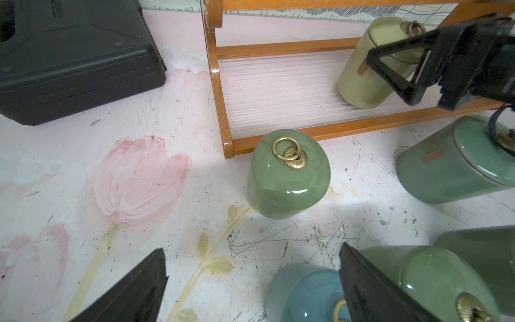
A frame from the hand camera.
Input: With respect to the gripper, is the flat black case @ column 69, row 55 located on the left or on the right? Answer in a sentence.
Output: The side of the gripper that the flat black case @ column 69, row 55 is on is the left.
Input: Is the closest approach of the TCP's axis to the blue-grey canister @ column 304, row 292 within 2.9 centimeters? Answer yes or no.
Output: no
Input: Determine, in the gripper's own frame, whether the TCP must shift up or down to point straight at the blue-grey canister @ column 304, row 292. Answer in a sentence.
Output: In the end effector's frame, pointing straight at the blue-grey canister @ column 304, row 292 requires the gripper to move down.
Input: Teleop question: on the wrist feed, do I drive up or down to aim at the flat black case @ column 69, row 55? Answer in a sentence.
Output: In the wrist camera frame, the gripper points at the flat black case @ column 69, row 55 by going up.
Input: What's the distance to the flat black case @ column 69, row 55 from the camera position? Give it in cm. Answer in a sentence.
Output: In this image, the depth of the flat black case @ column 69, row 55 is roughly 21.2 centimeters.
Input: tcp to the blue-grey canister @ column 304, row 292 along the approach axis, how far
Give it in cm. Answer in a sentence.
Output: For the fingertips to be even with the blue-grey canister @ column 304, row 292, the arm must advance 0.9 centimeters.
